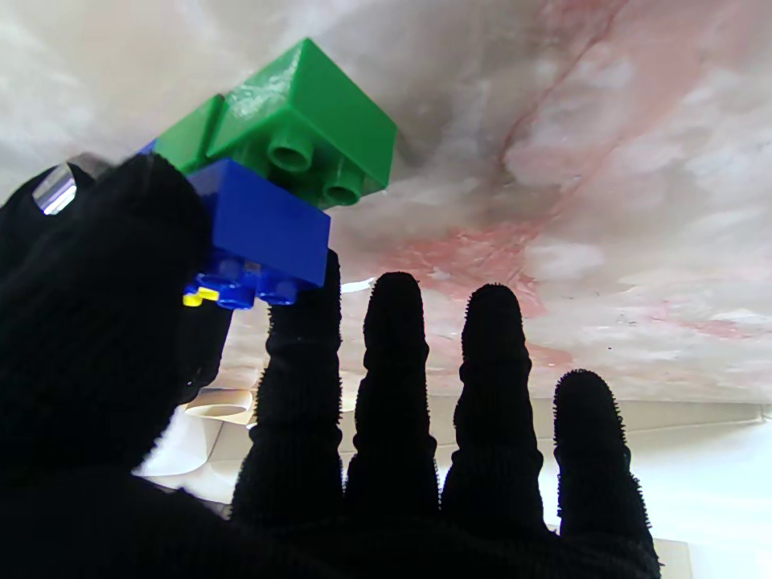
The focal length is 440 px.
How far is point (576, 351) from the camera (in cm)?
29.5
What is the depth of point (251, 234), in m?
0.09
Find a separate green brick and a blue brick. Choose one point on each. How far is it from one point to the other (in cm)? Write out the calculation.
Separate green brick: pixel (305, 129), depth ≈ 9.2 cm
Blue brick: pixel (268, 238), depth ≈ 9.6 cm
Gap across the image ≈ 2.4 cm
Depth gap = 9.6 − 9.2 = 0.4 cm
Distance = √(gap across the image² + depth gap²) = √(2.4² + 0.4²) = 2.4 cm
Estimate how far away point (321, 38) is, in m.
0.09
